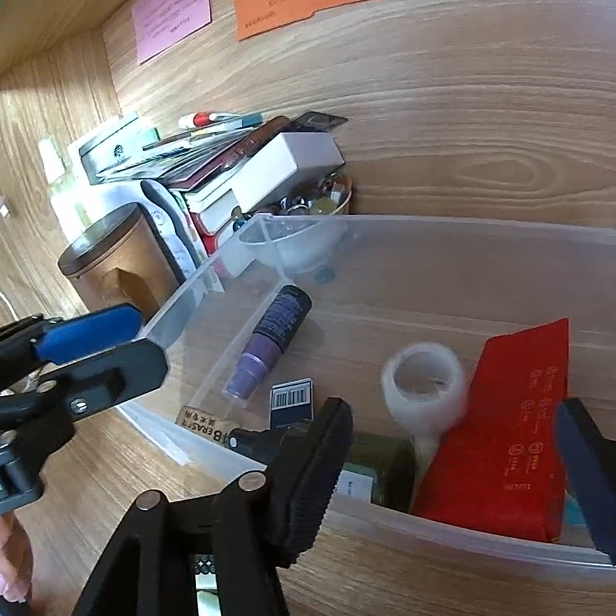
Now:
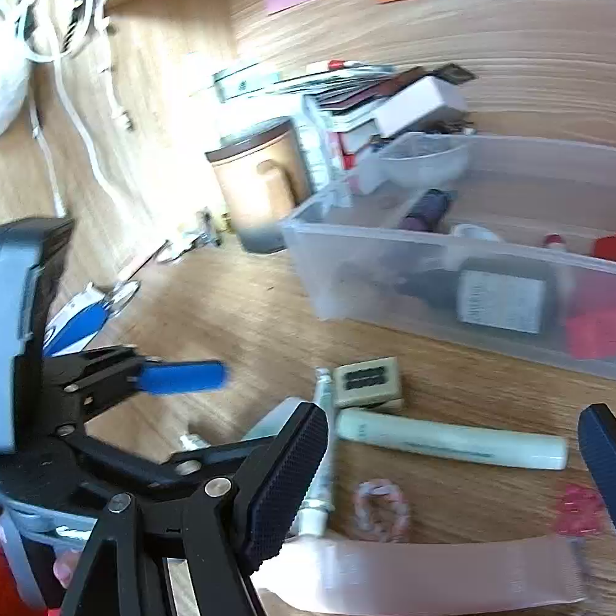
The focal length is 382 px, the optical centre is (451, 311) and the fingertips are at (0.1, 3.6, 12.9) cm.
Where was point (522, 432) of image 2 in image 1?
out of view
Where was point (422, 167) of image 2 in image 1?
[282, 250]
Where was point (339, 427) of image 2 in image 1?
[200, 607]
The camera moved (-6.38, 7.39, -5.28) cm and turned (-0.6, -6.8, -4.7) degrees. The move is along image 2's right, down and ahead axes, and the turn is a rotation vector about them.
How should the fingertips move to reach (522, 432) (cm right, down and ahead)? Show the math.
In image 1: out of view, so can't triangulate
Depth by eye: about 15.9 cm
Right of the camera: about 3.1 cm
Down from the camera: about 5.3 cm
Offset = (right, down, depth) - fingertips = (3.1, 5.3, 15.9) - (0.1, 3.6, 12.9) = (3.0, 1.7, 3.0) cm
Is that point where the fingertips would close? no
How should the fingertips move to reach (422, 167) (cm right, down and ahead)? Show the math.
In image 1: (282, 250)
Lens distortion: too large to triangulate
Depth by eye: about 32.3 cm
Right of the camera: about -2.6 cm
Down from the camera: about -12.9 cm
Offset = (right, down, depth) - fingertips = (-2.6, -12.9, 32.3) - (0.1, 3.6, 12.9) = (-2.7, -16.5, 19.4) cm
Is that point where the fingertips would close? no
